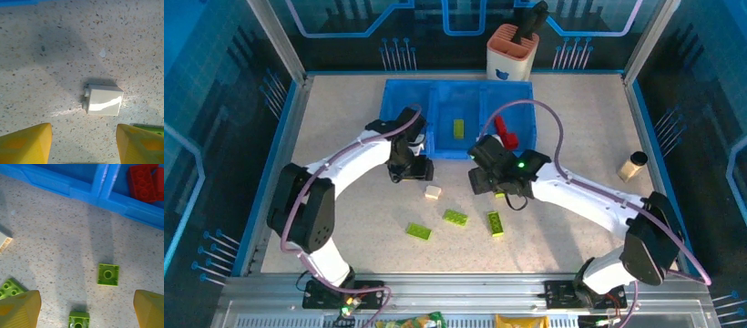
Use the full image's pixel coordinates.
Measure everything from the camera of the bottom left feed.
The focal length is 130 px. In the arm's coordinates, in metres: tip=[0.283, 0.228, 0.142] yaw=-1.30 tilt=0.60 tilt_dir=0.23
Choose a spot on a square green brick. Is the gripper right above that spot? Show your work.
Square green brick: at (108, 274)
Spot straight below the gripper: (84, 278)
Offset right in the image ~ 0.037 m
Offset up in the image ~ 0.009 m
Image right, in the arm's axes = (cos(yaw), sin(yaw)) = (cos(-1.30), sin(-1.30)) = (0.267, -0.964)
Image up, in the arm's axes = (-sin(yaw), cos(yaw)) = (0.964, 0.267)
Move = offset right * image right + offset up * image up = 0.037 * (0.267, -0.964) + 0.009 * (0.964, 0.267) = (0.019, -0.033) m
Target = tip + move = (0.283, 0.228) + (0.019, -0.033) = (0.302, 0.195) m
Distance to move = sqrt(0.019**2 + (-0.033)**2) = 0.038 m
Lined up (within 0.02 m)? 0.038 >= 0.02, so no
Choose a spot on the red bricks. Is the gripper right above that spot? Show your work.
Red bricks: at (151, 181)
Spot straight below the gripper: (84, 278)
Offset right in the image ~ 0.109 m
Offset up in the image ~ 0.156 m
Image right, in the arm's axes = (cos(yaw), sin(yaw)) = (cos(-1.30), sin(-1.30)) = (0.267, -0.964)
Image up, in the arm's axes = (-sin(yaw), cos(yaw)) = (0.964, 0.267)
Move = offset right * image right + offset up * image up = 0.109 * (0.267, -0.964) + 0.156 * (0.964, 0.267) = (0.179, -0.063) m
Target = tip + move = (0.283, 0.228) + (0.179, -0.063) = (0.462, 0.165) m
Distance to move = sqrt(0.179**2 + (-0.063)**2) = 0.190 m
Lined up (within 0.02 m)? 0.190 >= 0.02, so no
